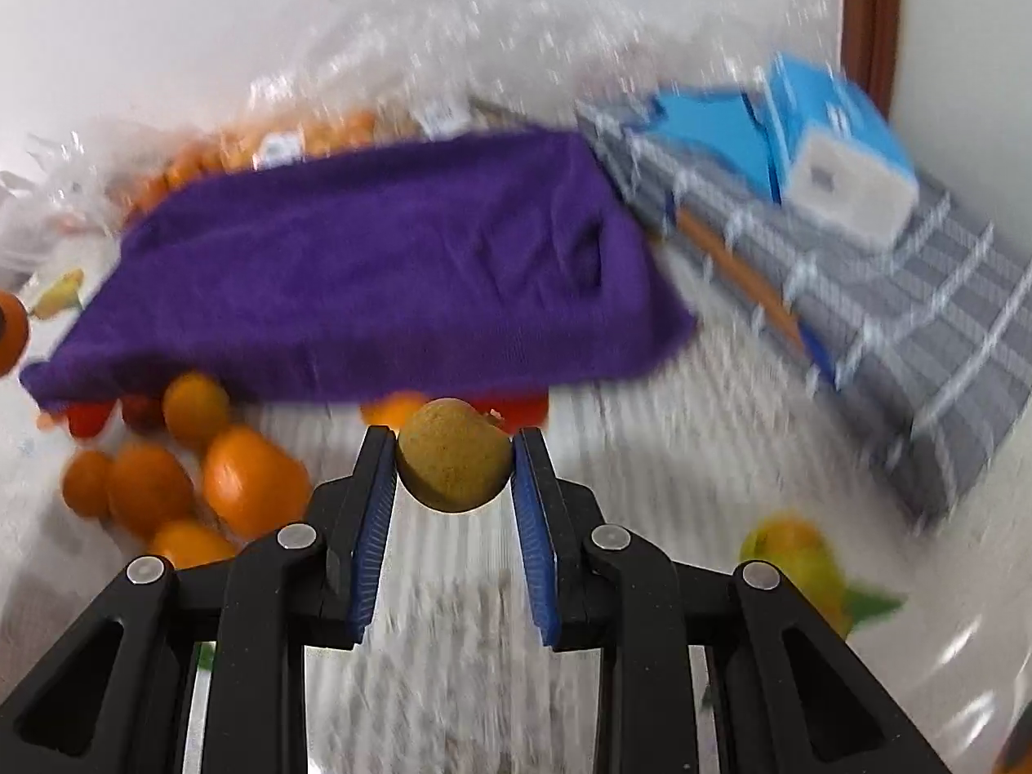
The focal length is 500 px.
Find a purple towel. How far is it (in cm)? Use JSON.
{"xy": [362, 281], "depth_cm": 29.2}
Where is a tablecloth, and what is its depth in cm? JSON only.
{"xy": [648, 493], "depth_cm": 17.3}
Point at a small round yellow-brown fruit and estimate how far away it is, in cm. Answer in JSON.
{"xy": [454, 464], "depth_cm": 10.6}
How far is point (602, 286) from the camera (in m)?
0.24
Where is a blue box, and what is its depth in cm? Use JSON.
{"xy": [844, 150], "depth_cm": 20.6}
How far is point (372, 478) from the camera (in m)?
0.10
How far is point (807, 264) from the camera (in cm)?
18.3
